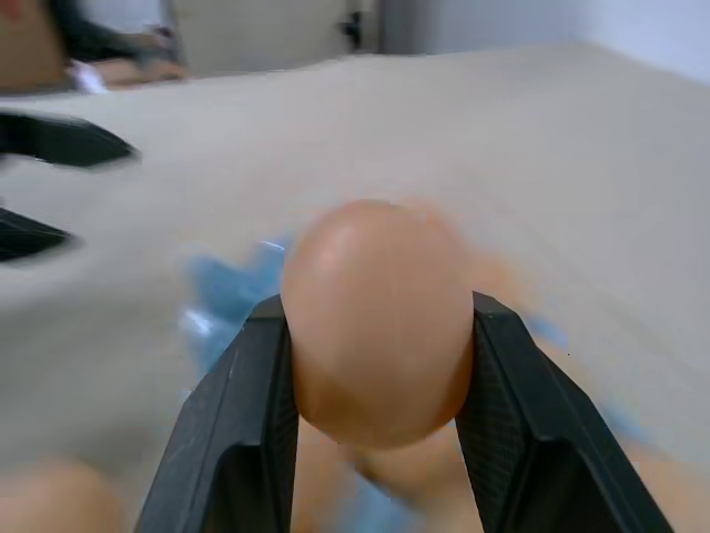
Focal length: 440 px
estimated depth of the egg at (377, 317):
6.8 cm
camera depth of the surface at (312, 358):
7.1 cm
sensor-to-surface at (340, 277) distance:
7.1 cm
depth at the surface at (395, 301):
6.9 cm
